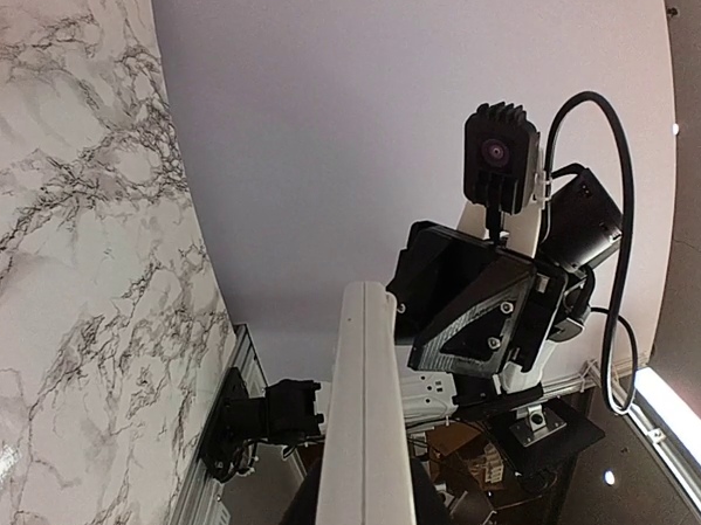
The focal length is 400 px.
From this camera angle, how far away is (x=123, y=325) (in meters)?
0.357

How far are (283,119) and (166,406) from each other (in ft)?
1.434

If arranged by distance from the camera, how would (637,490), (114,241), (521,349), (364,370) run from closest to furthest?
(364,370) < (521,349) < (114,241) < (637,490)

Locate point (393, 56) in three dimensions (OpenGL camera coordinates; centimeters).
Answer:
(6.5, 31.7, -55.1)

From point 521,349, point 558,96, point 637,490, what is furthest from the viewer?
point 637,490

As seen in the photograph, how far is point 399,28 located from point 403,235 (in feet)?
1.110

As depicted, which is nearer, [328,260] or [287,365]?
[328,260]

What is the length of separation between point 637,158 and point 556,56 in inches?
10.16

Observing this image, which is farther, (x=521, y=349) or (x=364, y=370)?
(x=521, y=349)

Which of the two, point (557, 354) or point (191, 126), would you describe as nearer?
point (191, 126)

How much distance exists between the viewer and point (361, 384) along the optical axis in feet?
0.290

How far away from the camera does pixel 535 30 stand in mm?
530

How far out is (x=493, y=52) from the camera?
1.792 ft

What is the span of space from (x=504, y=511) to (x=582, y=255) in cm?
447.0

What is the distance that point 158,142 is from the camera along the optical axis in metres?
0.488

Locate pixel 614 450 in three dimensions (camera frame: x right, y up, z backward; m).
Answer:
(1.955, -1.395, -2.243)

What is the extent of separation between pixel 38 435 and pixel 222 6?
605 millimetres

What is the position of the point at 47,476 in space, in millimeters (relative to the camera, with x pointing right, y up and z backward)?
(-224, -155, -202)

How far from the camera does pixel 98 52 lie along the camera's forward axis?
344 millimetres

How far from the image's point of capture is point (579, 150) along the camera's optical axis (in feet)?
1.969

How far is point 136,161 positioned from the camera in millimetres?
425

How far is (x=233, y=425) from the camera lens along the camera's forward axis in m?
0.514

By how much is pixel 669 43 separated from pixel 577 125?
31.1 centimetres
